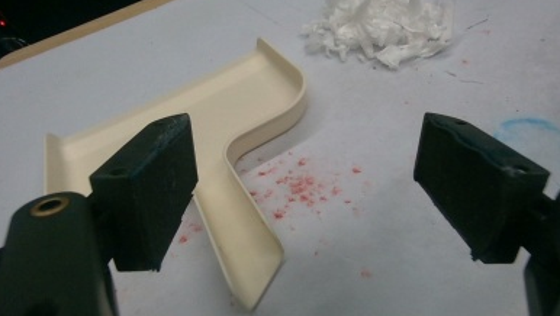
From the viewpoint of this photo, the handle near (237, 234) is 169 millimeters away.
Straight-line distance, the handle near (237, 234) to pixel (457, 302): 107 millimeters.
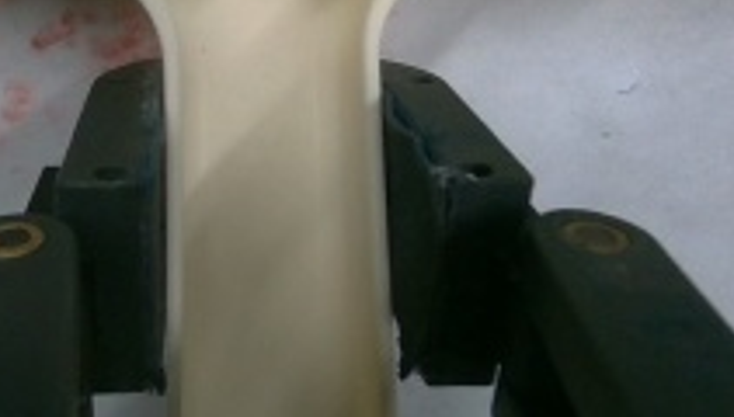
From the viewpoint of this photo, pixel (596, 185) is 122 millimeters away.
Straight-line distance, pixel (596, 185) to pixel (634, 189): 6 millimeters.
